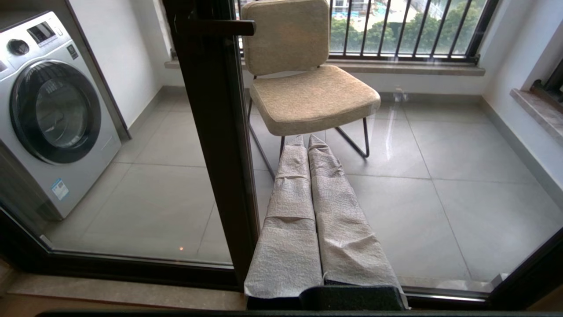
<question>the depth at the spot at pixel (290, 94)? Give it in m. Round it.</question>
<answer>About 1.51 meters</answer>
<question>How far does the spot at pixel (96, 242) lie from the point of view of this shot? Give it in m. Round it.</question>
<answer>About 1.36 meters</answer>
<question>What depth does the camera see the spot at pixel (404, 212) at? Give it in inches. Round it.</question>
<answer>About 56 inches</answer>
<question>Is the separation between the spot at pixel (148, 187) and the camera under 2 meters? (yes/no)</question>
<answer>Yes</answer>
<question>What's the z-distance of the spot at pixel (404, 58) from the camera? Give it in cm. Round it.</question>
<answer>About 199 centimeters</answer>
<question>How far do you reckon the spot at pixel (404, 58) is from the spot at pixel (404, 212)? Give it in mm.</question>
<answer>About 1161 millimeters</answer>
